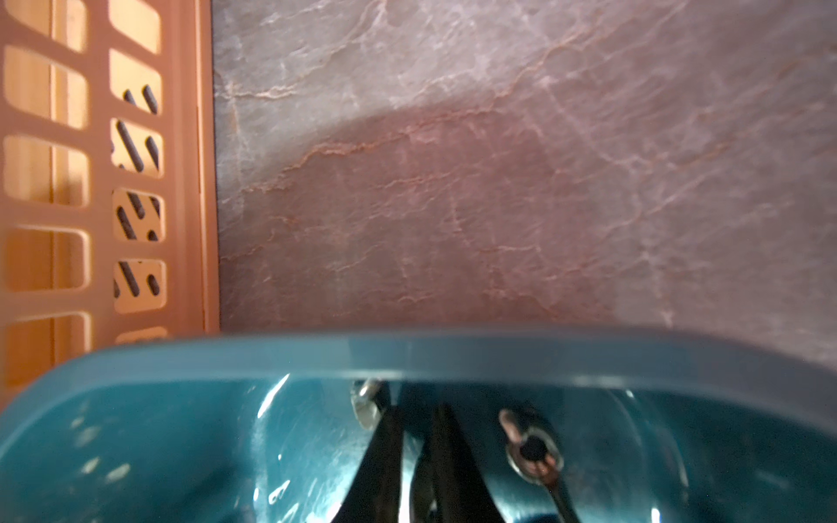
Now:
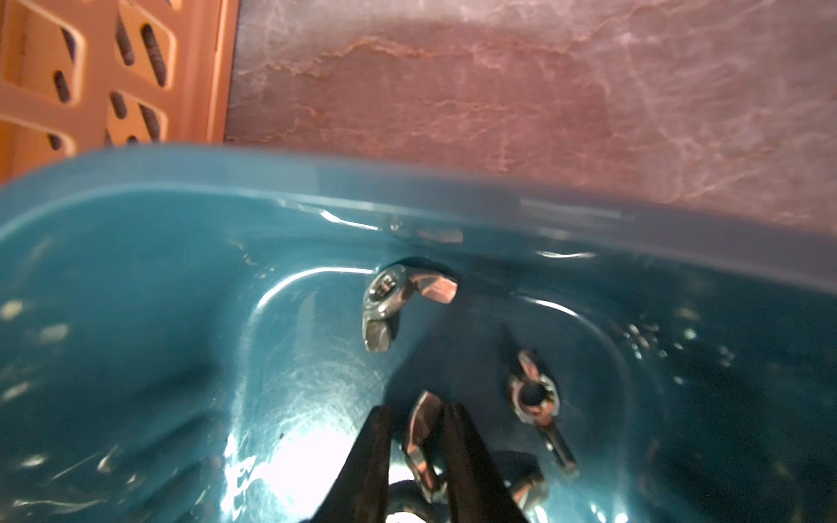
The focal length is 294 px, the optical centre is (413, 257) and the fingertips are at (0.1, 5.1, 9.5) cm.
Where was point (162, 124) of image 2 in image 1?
[162, 270]
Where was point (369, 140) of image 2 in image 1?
[334, 232]
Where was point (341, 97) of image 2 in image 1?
[305, 201]
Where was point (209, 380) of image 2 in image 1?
[233, 480]
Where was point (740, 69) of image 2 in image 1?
[669, 77]
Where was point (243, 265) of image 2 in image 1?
[240, 383]
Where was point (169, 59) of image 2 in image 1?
[160, 216]
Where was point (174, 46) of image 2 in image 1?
[163, 205]
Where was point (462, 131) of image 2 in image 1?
[413, 204]
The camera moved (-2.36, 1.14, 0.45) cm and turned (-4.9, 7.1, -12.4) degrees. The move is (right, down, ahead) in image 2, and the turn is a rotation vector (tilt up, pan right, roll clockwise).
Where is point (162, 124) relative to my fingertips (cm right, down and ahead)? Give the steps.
Same point in image 1: (162, 270)
Lens distortion: small
With the camera's turn undone = (162, 270) rotated by (4.9, -7.1, 12.4) degrees = (95, 179)
Shift in x = 95 − 162 = -67 px
Pixels from centre = 95 − 413 = -318 px
Depth = (focal length × move right − pixels from centre × move ahead) / shift = (294 × (-2.36) − (-318) × 0.45) / (-67) = (-693.84 − (-143.1)) / (-67) = -550.74 / (-67) = 8.2 cm
Right of the camera ≈ -7.0 cm
Down from the camera ≈ -3.5 cm
Offset = (right, down, depth) − fingertips = (-7.0, -3.5, 8.2) − (0.1, 5.1, 9.5) = (-7.1, -8.6, -1.3) cm
Between the fingers? no
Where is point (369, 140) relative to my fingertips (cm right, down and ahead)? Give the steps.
Same point in image 1: (334, 232)
Lens distortion: small
With the camera's turn undone = (334, 232) rotated by (4.9, -7.1, 12.4) degrees = (303, 184)
Shift in x = 303 − 369 = -66 px
Pixels from centre = 303 − 413 = -110 px
Depth = (focal length × move right − pixels from centre × move ahead) / shift = (294 × (-2.36) − (-110) × 0.45) / (-66) = (-693.84 − (-49.5)) / (-66) = -644.34 / (-66) = 9.8 cm
Right of the camera ≈ -1.5 cm
Down from the camera ≈ -3.6 cm
Offset = (right, down, depth) − fingertips = (-1.5, -3.6, 9.8) − (0.1, 5.1, 9.5) = (-1.6, -8.7, 0.3) cm
Between the fingers? no
